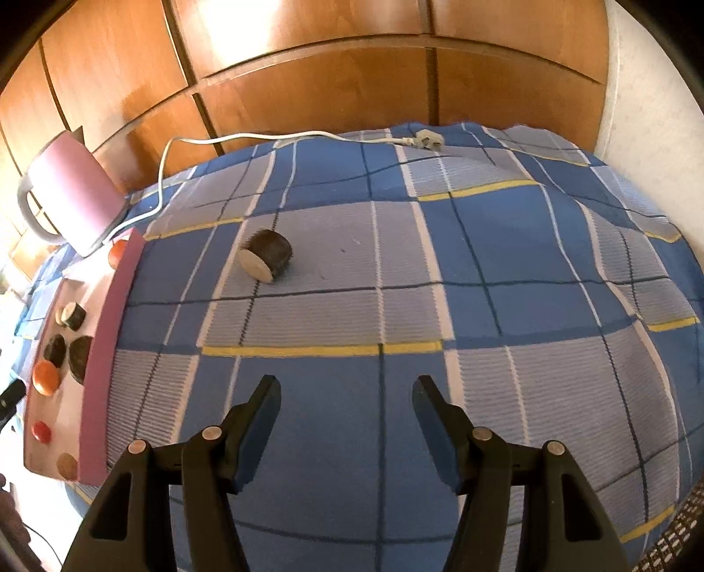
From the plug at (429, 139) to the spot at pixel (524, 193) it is 14.6 centimeters.
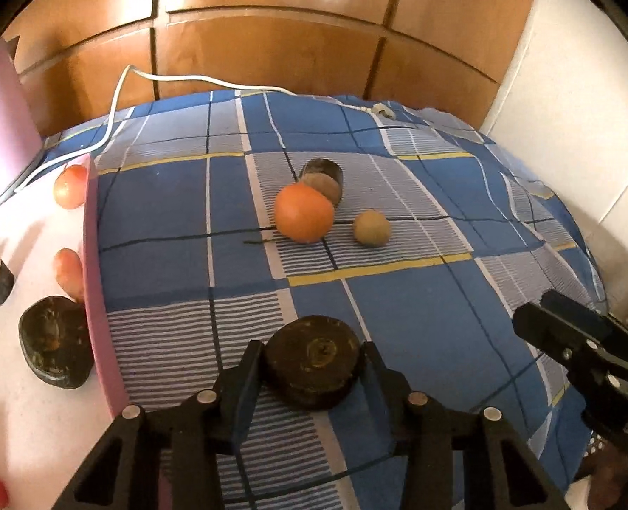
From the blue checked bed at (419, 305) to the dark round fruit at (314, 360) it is 9.1 centimeters.
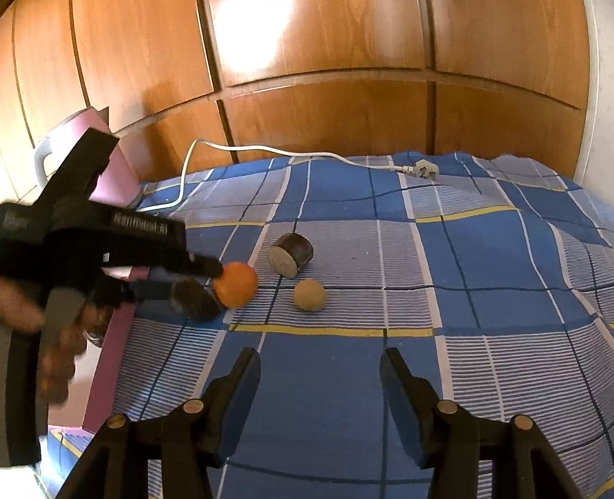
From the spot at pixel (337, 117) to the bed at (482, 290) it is 38.4 centimeters.
